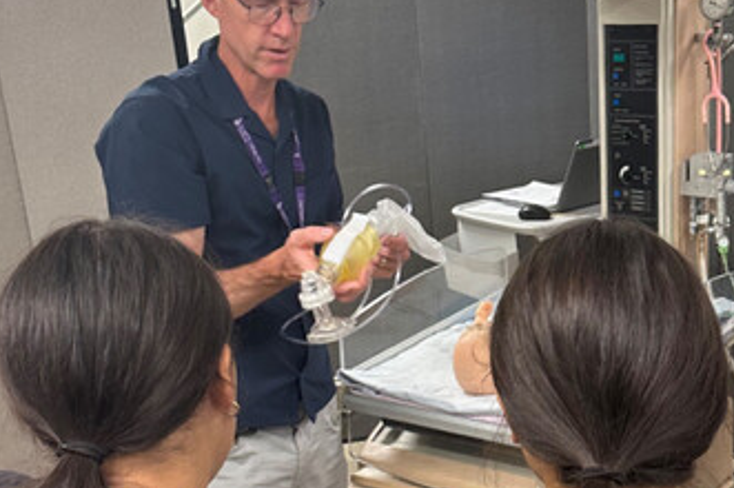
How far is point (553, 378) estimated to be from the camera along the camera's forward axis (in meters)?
0.98

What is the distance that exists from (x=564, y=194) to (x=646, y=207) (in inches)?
28.5

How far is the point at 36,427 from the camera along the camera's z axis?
3.50ft

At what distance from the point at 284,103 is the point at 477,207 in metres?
1.02

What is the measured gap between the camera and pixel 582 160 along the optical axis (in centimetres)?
273

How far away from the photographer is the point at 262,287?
189 cm

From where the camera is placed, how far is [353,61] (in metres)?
3.60

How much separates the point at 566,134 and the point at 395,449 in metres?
1.92

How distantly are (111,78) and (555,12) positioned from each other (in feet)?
5.10

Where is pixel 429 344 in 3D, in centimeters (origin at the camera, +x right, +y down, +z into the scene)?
(13, 21, 234)

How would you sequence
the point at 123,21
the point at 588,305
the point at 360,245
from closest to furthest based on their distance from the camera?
1. the point at 588,305
2. the point at 360,245
3. the point at 123,21

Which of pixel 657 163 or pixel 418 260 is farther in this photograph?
pixel 418 260

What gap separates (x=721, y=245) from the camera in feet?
6.80

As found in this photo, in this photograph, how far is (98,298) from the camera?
3.44 ft

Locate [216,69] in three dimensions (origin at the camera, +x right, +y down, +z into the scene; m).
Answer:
(-0.27, -0.31, 2.02)

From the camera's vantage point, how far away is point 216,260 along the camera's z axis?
6.57 feet

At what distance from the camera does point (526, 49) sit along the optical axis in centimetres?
377

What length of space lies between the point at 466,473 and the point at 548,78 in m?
2.00

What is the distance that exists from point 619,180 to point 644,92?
0.59ft

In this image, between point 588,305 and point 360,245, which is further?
point 360,245

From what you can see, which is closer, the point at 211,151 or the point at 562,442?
the point at 562,442

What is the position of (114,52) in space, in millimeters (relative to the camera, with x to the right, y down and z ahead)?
(-658, -502, 2967)

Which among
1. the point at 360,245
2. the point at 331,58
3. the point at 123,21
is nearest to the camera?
the point at 360,245
